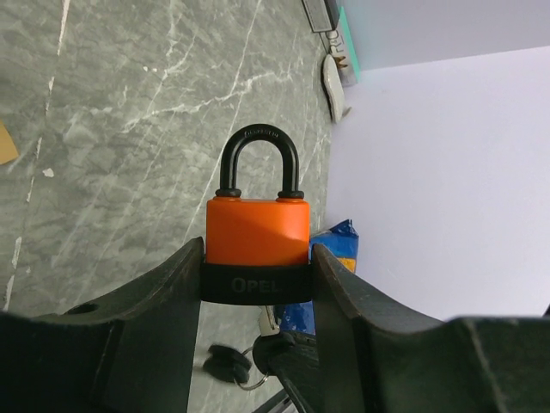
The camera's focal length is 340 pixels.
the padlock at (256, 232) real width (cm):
3.5
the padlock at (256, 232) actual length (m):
0.056
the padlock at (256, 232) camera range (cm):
12.9
